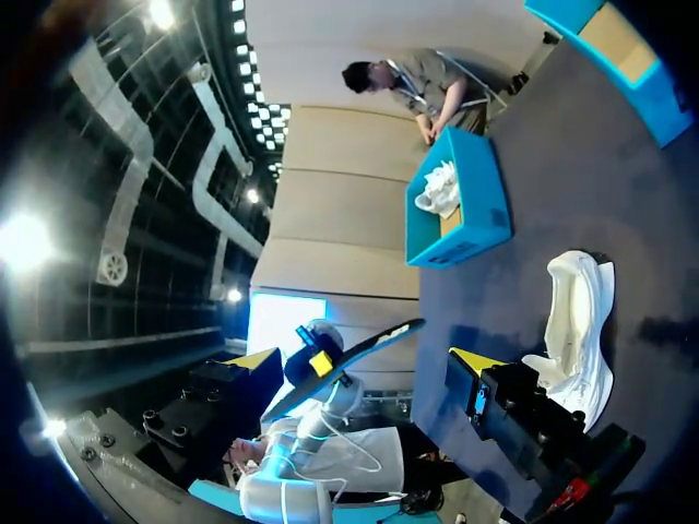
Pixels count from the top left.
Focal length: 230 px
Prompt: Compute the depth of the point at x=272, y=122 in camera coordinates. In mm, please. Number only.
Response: 4115

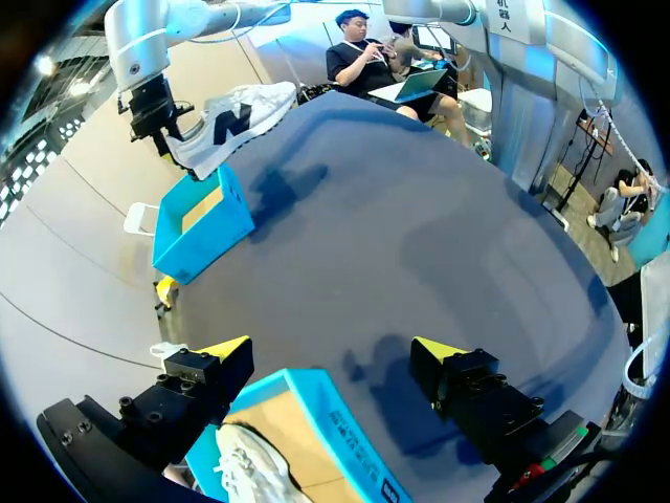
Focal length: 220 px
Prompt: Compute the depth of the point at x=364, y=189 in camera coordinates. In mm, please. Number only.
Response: 539

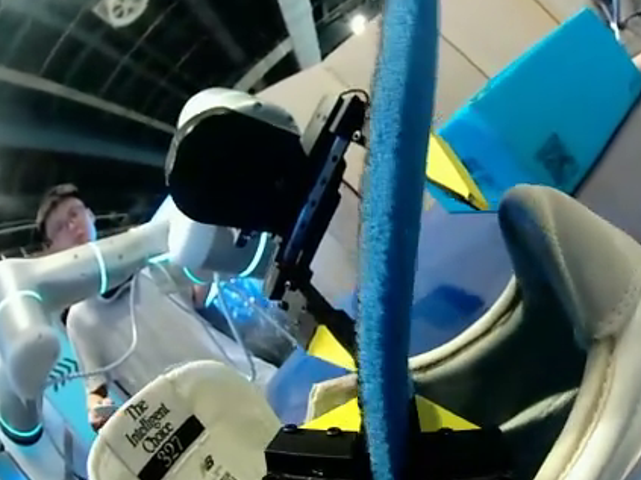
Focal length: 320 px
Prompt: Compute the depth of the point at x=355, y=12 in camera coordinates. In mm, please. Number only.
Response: 4839

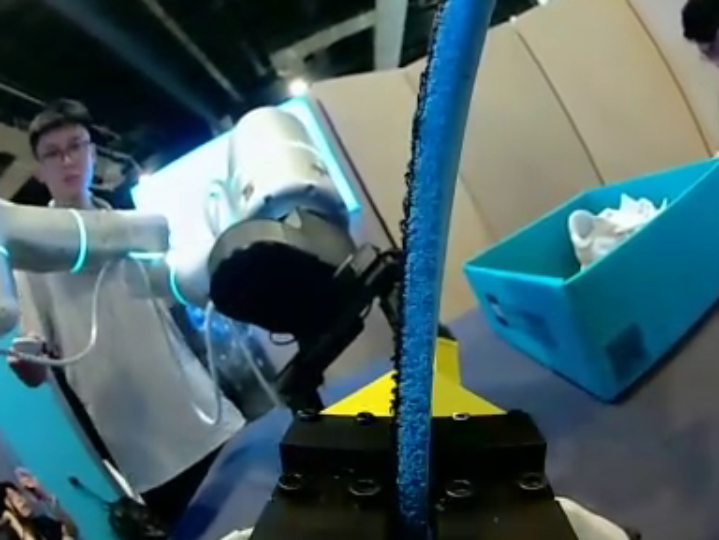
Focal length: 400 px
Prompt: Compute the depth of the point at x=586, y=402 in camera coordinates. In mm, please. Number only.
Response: 347

